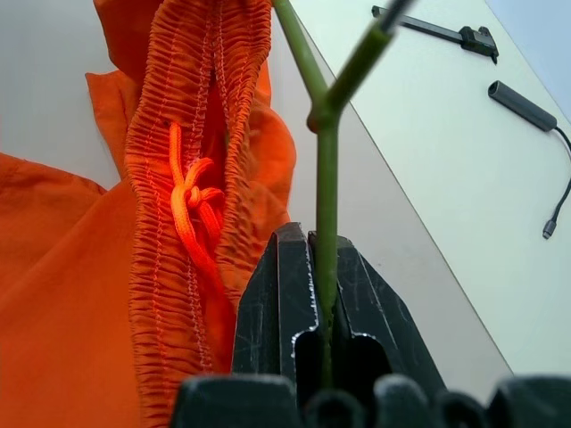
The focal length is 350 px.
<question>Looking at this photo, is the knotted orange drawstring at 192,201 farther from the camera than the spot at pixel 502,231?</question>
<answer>No.</answer>
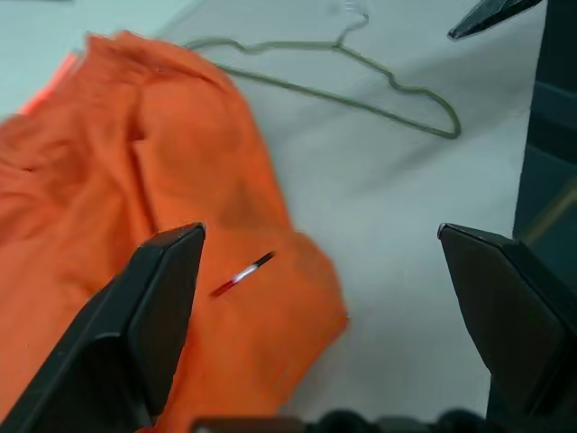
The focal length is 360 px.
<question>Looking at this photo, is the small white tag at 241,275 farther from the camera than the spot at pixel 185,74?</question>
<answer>No.</answer>
